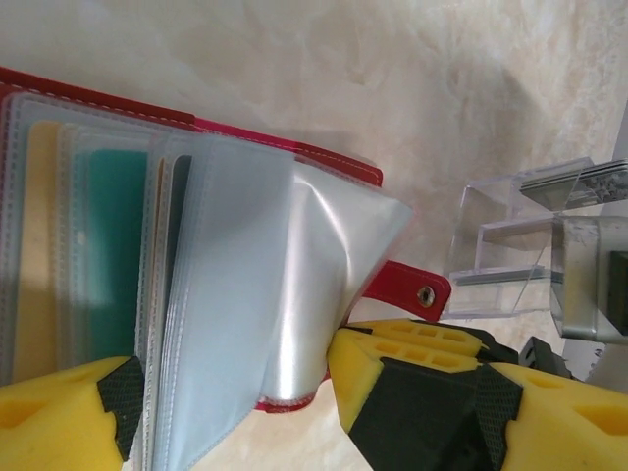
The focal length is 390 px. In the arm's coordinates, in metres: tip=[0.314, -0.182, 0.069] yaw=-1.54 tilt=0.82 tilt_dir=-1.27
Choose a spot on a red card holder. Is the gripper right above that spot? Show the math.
Red card holder: at (399, 284)
Where the gripper would land: (246, 342)
Offset right in the picture ≈ 0.090 m
Offset up in the picture ≈ -0.008 m, after correcting for the viewing angle (in raw pixels, the point is above the landing spot)
Picture right, in the arm's axes = (cos(yaw), sin(yaw)) = (cos(-1.54), sin(-1.54)) = (0.031, -1.000)
Picture up, in the arm's axes = (-sin(yaw), cos(yaw)) = (1.000, 0.031)
Move = offset right * picture right + offset up * picture up = 0.090 * (0.031, -1.000) + (-0.008) * (1.000, 0.031) = (-0.005, -0.090) m
Goal = tip + move = (0.314, -0.182) + (-0.005, -0.090) = (0.309, -0.272) m
Distance to move = sqrt((-0.005)^2 + (-0.090)^2) = 0.090 m
Lined up (within 0.02 m)? 0.090 >= 0.02, so no
